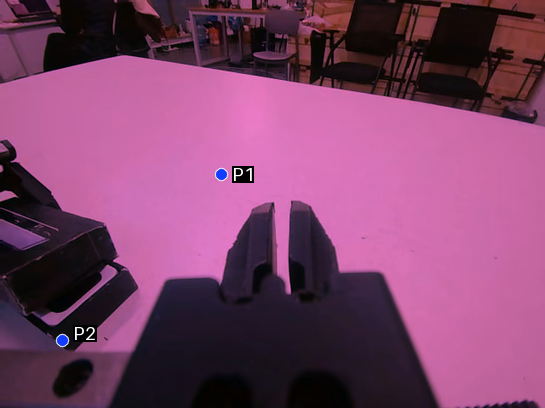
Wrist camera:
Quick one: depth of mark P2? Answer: 13.2 centimeters
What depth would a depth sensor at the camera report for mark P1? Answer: 28.0 centimeters
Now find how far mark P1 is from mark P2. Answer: 19.4 centimeters
